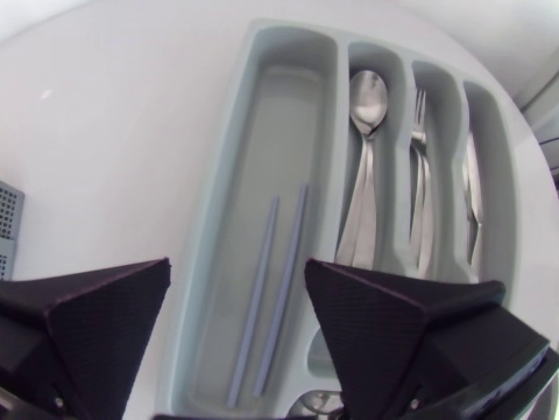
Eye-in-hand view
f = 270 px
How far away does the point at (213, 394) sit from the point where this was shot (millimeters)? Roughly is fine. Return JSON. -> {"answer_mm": 172}
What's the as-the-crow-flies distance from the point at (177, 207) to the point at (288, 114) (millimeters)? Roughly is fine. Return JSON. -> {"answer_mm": 132}
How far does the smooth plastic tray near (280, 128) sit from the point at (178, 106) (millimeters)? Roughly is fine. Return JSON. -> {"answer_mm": 107}
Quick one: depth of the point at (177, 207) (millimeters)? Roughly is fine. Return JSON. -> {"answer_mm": 213}
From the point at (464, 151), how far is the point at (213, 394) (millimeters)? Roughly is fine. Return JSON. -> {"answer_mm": 308}
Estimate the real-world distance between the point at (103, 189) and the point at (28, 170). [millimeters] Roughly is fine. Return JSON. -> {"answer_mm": 140}
